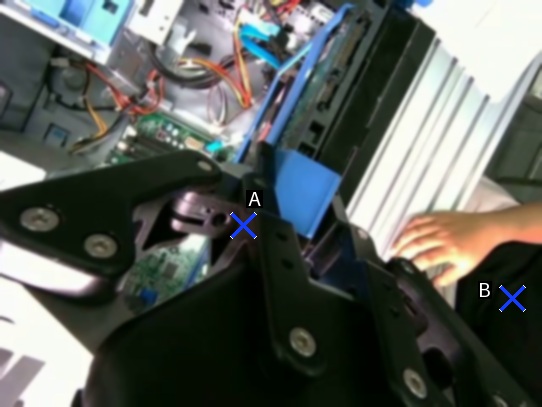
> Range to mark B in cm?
~72.0 cm
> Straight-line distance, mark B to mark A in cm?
~84.5 cm
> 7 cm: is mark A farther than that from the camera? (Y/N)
Y
